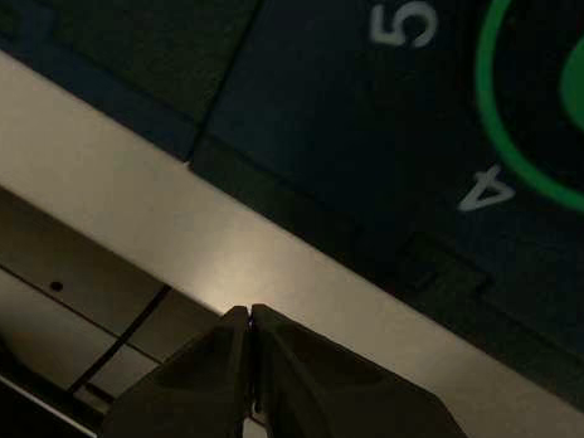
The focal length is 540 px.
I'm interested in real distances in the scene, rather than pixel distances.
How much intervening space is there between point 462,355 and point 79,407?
21.5cm

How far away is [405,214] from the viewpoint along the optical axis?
0.10 meters

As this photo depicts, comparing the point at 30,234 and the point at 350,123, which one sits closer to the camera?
the point at 350,123

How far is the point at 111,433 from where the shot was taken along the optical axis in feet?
0.23

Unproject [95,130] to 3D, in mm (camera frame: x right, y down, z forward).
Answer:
(-84, -38, 220)

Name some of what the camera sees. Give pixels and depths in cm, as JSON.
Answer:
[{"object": "box", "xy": [296, 81], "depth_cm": 9.9}]

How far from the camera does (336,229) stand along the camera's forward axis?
111 millimetres

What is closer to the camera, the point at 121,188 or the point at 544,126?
the point at 544,126

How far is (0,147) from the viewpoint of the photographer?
0.24m

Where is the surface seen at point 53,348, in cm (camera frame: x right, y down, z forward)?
(-19.1, 10.4, 40.6)

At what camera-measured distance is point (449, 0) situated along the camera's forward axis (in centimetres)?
8.7

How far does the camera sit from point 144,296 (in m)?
0.41

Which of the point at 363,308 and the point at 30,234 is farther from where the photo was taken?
the point at 30,234

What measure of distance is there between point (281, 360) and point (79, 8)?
8.1cm

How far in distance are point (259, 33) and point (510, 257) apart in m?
0.06

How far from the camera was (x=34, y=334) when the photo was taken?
1.329 ft

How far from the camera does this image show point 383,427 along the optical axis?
7.7 centimetres

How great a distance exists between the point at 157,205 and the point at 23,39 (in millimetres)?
124
